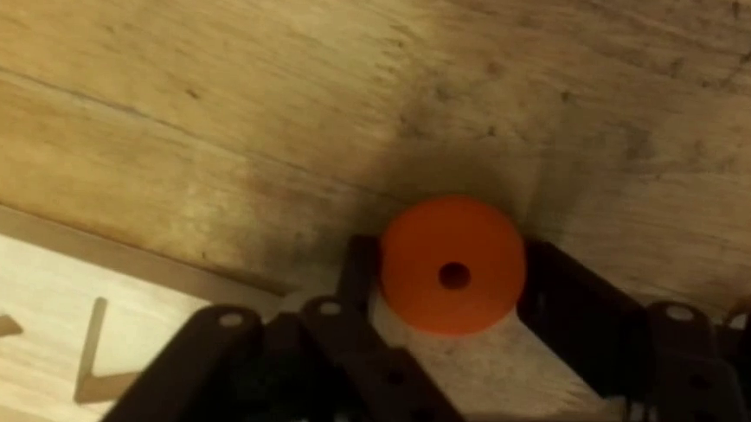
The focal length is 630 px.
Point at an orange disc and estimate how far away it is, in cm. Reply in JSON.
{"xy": [451, 242], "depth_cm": 15.3}
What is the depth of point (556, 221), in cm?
16.0
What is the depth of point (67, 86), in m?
0.155
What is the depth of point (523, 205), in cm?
15.9
